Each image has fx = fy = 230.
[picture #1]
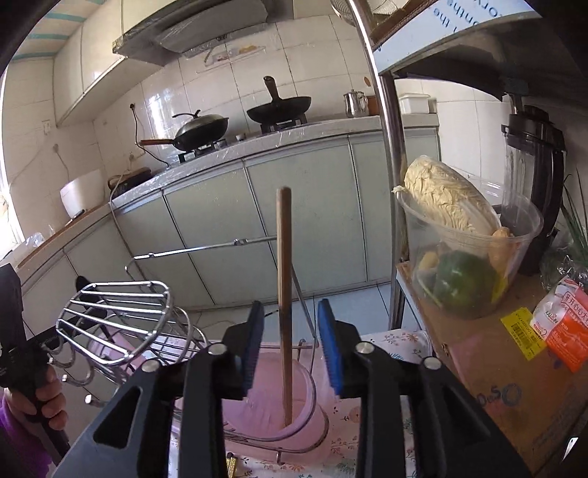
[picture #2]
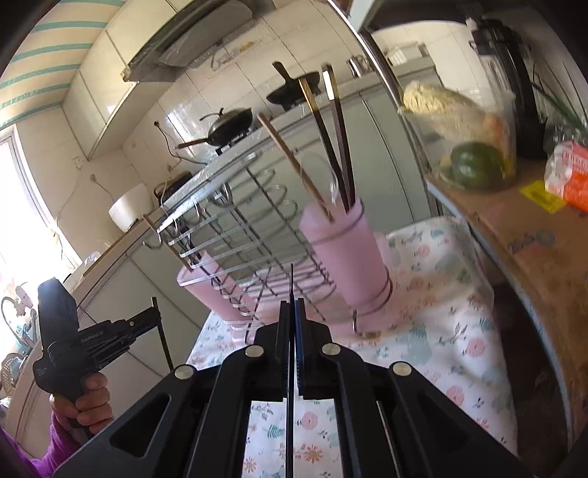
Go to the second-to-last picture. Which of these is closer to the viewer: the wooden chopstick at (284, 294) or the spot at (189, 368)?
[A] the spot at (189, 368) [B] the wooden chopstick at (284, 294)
[A]
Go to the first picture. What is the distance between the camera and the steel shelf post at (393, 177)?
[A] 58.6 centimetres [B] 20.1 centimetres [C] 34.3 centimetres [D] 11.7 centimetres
[C]
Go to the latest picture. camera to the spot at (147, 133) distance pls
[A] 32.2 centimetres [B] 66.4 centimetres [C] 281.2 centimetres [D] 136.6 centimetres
[D]
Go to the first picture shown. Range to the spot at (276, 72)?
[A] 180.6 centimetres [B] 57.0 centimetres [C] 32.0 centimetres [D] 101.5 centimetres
[D]
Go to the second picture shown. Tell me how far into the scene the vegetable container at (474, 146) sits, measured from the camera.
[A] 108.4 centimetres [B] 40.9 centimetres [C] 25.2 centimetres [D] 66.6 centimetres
[C]
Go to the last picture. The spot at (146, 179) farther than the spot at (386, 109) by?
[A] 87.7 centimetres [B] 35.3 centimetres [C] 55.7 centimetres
[A]
